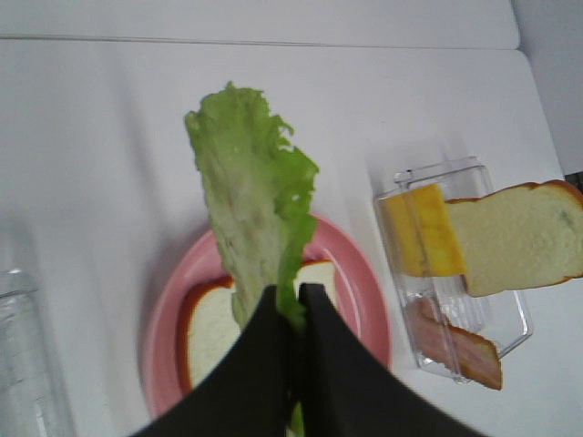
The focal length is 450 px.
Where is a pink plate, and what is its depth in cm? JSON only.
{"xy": [361, 299], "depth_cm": 39.8}
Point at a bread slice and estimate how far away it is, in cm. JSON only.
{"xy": [519, 234], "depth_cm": 45.0}
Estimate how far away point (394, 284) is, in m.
0.450
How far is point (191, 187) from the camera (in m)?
0.349
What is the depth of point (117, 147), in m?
0.323
